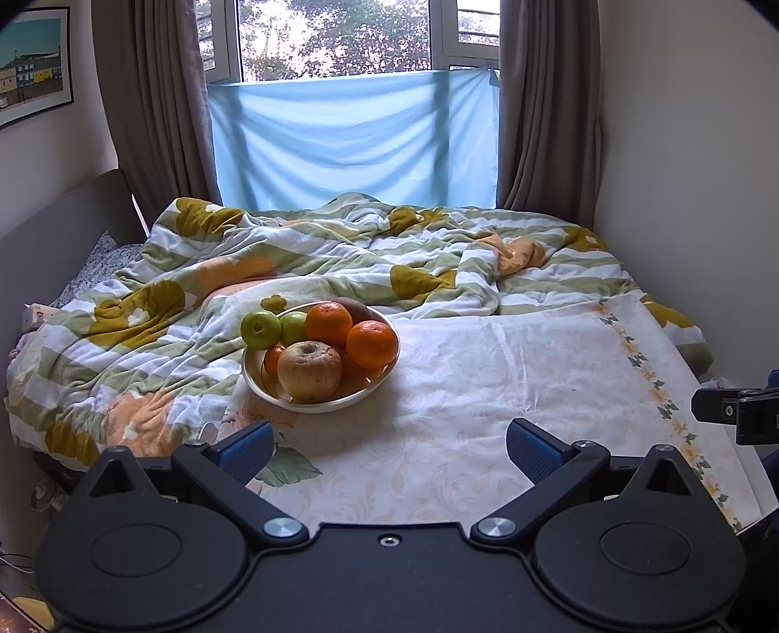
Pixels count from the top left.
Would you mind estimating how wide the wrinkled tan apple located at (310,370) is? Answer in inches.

about 2.8 in

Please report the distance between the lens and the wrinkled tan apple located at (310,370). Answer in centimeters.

about 36.2 cm

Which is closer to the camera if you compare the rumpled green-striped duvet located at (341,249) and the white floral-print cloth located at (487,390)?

the white floral-print cloth

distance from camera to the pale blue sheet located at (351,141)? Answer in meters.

about 1.406 m

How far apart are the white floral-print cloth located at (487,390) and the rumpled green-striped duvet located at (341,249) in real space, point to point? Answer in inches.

about 29.1 in

